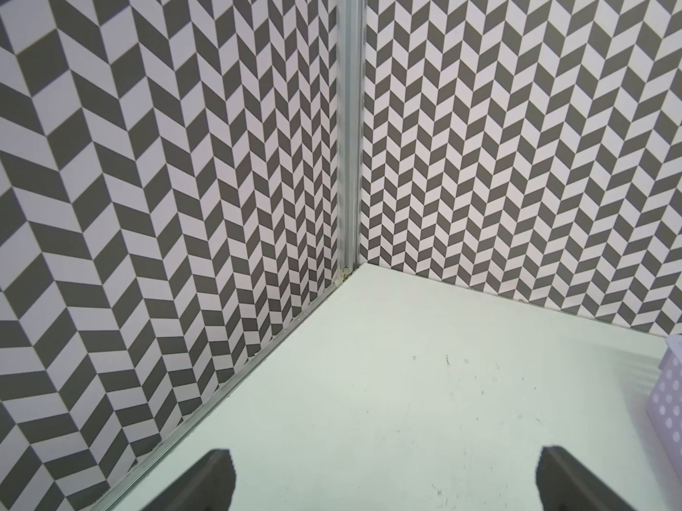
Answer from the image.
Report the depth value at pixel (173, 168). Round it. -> 29 cm
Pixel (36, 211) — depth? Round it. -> 22 cm
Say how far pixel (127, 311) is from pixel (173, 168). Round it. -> 12 cm
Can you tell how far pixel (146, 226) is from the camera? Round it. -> 28 cm
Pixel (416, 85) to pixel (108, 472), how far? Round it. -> 55 cm
